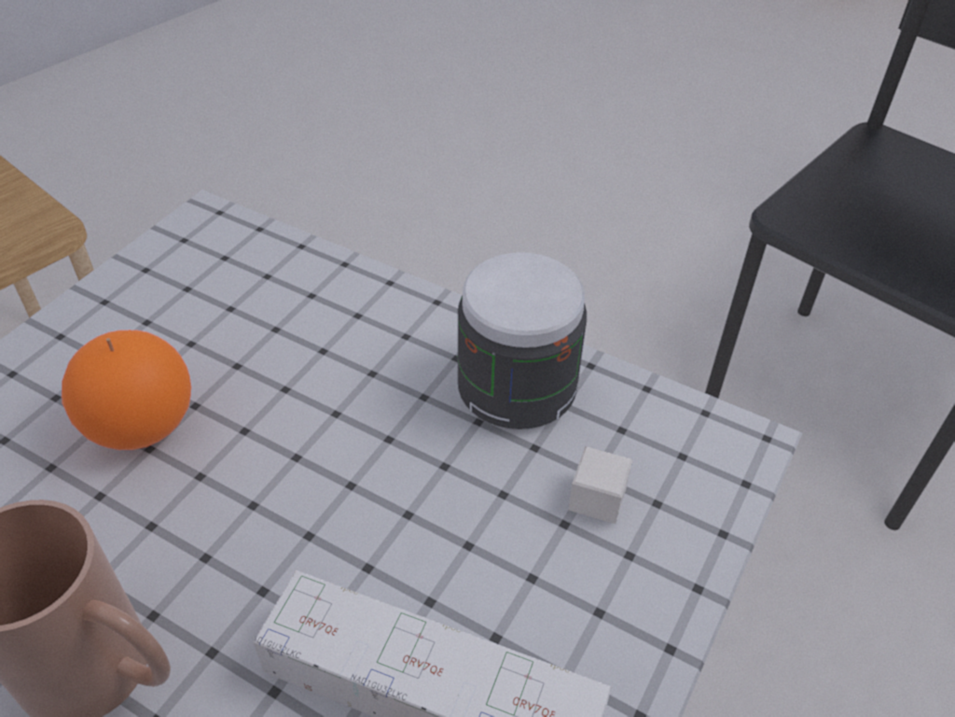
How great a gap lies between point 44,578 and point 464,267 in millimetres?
1578

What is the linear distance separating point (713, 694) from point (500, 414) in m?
0.94

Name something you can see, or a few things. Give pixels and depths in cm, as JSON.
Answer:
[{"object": "cube", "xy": [600, 485], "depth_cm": 58.0}, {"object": "jar", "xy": [520, 340], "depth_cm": 58.6}]

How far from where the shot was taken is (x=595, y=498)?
1.918 feet

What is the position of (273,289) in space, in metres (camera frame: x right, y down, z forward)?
(-0.169, -0.057, 0.752)

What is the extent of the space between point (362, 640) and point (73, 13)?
8.639 ft

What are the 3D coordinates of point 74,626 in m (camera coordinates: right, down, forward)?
(-0.199, 0.132, 0.447)

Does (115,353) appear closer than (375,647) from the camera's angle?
No

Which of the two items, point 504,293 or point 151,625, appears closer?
point 151,625

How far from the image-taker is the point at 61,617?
436mm

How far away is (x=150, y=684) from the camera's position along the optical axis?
0.48 meters

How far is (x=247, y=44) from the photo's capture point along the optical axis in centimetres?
273.9

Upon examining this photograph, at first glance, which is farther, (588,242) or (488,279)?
(588,242)

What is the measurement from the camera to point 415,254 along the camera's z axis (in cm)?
207.1

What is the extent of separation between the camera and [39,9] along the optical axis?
8.287 ft

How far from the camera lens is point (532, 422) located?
64.1 centimetres

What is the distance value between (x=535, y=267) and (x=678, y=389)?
0.497 feet

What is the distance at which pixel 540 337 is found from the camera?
58.5 cm
